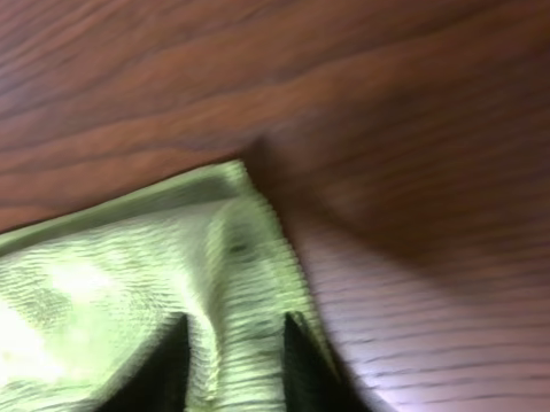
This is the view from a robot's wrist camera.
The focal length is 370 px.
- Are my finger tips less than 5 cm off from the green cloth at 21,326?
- no
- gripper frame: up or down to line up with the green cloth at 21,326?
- down
